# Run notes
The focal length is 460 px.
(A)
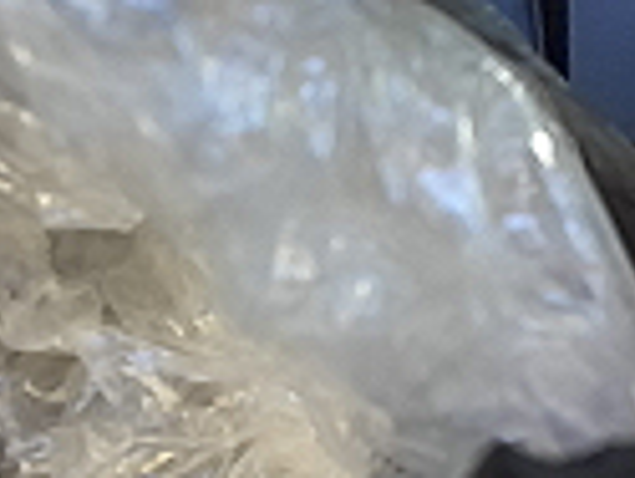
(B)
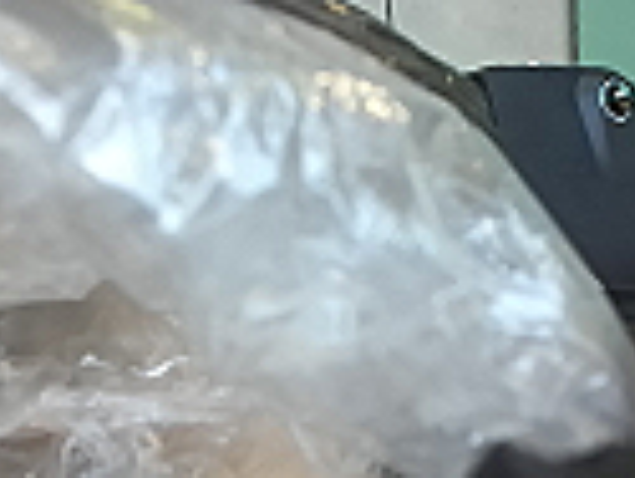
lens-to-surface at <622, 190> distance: 0.545 m
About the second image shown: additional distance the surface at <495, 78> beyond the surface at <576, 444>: 0.440 m
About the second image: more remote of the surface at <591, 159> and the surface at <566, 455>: The surface at <591, 159>
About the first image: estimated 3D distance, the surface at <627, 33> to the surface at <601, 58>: 0.047 m
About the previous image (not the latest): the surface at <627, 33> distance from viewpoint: 0.490 m
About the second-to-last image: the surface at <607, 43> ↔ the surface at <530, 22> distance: 0.092 m
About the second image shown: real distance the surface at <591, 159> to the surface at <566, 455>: 0.565 m
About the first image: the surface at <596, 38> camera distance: 0.480 m
